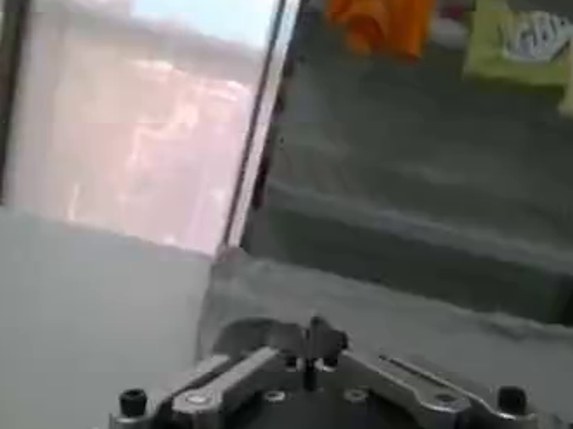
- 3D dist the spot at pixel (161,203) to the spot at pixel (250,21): 57.8 cm
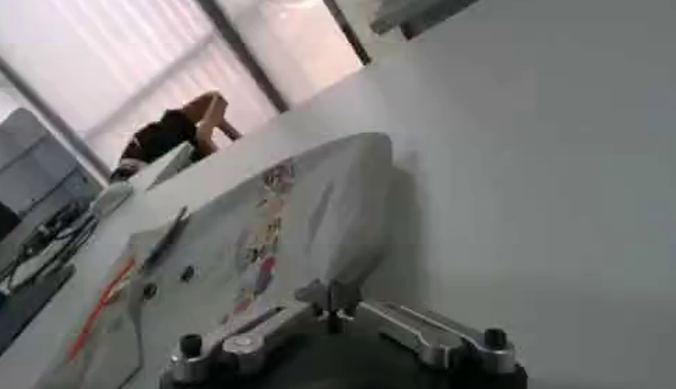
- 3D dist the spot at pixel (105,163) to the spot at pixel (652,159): 276.9 cm
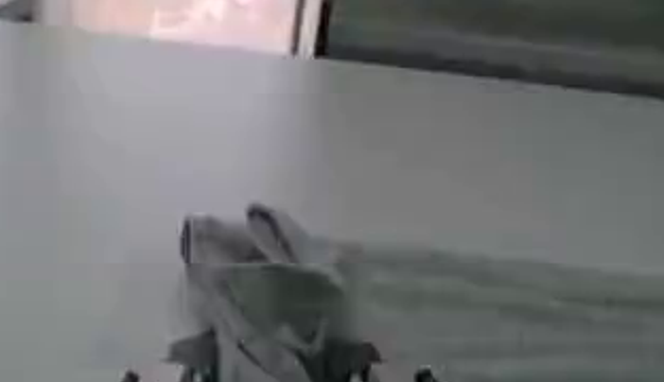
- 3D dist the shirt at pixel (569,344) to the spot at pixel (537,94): 40.7 cm
